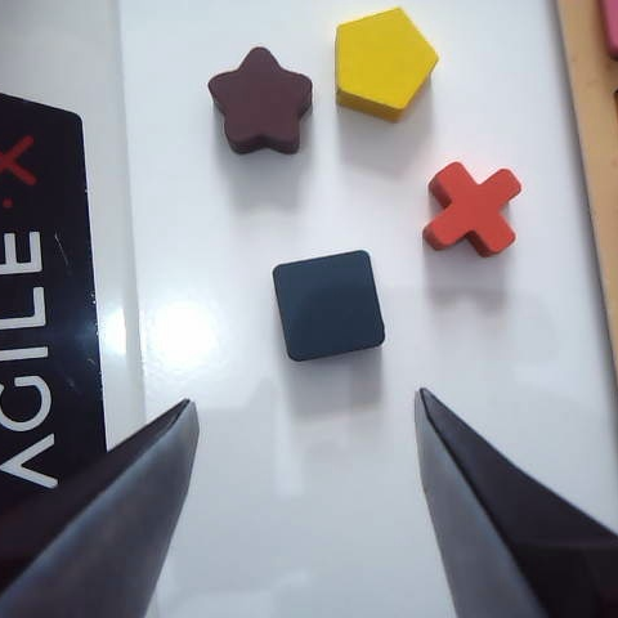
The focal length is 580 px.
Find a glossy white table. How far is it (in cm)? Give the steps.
Position in the image: (242, 515)
Endpoints: (141, 317), (597, 291)
Size in the image = √((597 - 141)² + (317 - 291)²) = 457 px
Physical size ≈ 16.3 cm
Depth = focal length × physical size / size in the image = 580 × 16.3 / 457 = 20.7 cm
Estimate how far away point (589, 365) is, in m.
0.213
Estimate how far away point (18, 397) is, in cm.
19.3
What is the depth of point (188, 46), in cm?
21.2
